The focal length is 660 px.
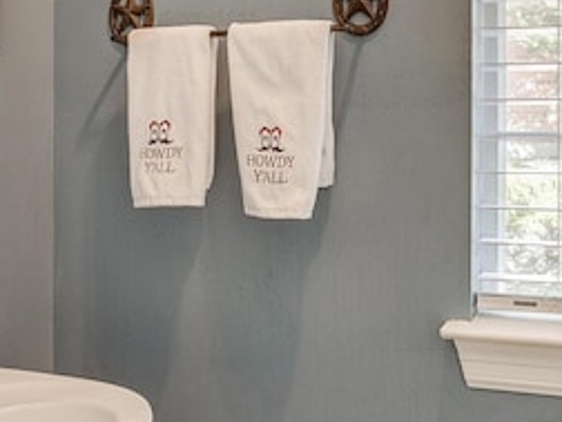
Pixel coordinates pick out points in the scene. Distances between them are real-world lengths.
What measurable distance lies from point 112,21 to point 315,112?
1.59ft

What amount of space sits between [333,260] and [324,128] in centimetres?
24

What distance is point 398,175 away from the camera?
1.11 metres

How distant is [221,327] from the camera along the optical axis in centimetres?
128

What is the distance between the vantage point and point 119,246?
4.45 feet

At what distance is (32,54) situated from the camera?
1.33 metres

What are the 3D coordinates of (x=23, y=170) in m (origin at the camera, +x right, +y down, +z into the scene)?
(-0.46, -0.08, 1.34)

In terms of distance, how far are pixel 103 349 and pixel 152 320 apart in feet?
0.40

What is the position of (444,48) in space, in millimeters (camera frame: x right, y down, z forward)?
(273, -271, 1047)

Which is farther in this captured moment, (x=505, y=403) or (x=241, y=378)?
(x=241, y=378)

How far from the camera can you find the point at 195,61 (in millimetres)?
1150

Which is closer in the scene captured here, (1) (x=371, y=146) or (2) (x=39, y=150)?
(1) (x=371, y=146)

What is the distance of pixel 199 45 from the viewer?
45.2 inches

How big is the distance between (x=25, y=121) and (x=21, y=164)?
8cm

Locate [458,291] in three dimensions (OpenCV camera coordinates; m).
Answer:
(0.30, 0.13, 1.09)

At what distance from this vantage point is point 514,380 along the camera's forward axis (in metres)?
1.05

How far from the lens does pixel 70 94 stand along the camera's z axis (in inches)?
53.9

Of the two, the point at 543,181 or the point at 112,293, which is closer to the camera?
the point at 543,181

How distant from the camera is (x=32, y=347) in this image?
139 cm

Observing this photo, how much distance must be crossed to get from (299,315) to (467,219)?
1.15ft

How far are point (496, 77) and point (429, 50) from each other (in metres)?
0.13
